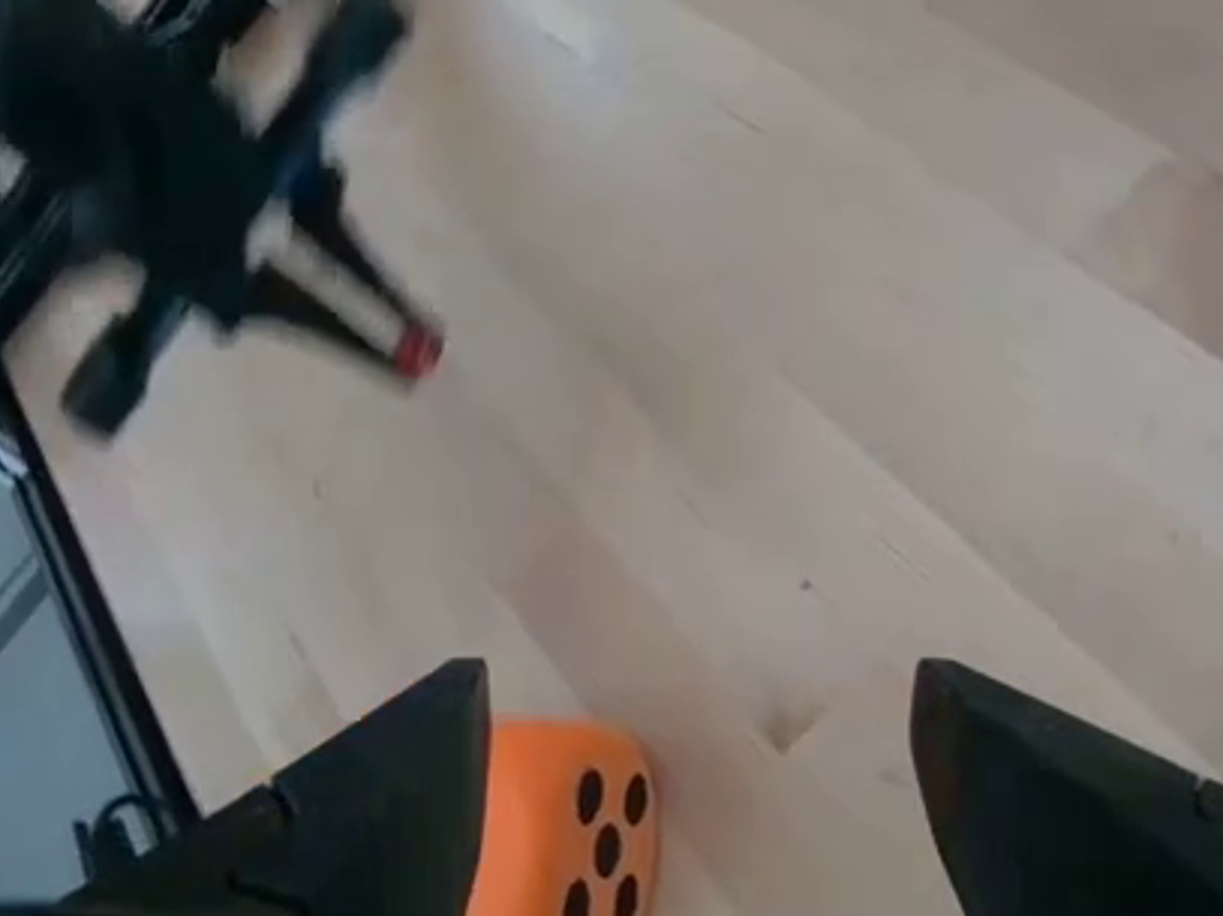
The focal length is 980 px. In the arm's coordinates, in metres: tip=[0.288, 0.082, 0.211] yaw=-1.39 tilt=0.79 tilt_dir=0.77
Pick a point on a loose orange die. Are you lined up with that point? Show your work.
Loose orange die: pixel (557, 857)
Spot straight below the gripper: (1013, 770)
Error right in the image ≈ -0.115 m
Error up in the image ≈ -0.026 m
Image right, in the arm's axes = (cos(yaw), sin(yaw)) = (cos(-1.39), sin(-1.39)) = (0.180, -0.984)
Image up, in the arm's axes = (-sin(yaw), cos(yaw)) = (0.984, 0.180)
Move = error right × image right + error up × image up = -0.115 × (0.180, -0.984) + (-0.026) × (0.984, 0.180) = (-0.046, 0.108) m
Target = tip + move = (0.288, 0.082) + (-0.046, 0.108) = (0.242, 0.190) m
Distance to move = √((-0.046)² + 0.108²) = 0.117 m
Lined up (within 0.02 m)? 0.117 ≥ 0.02, so no
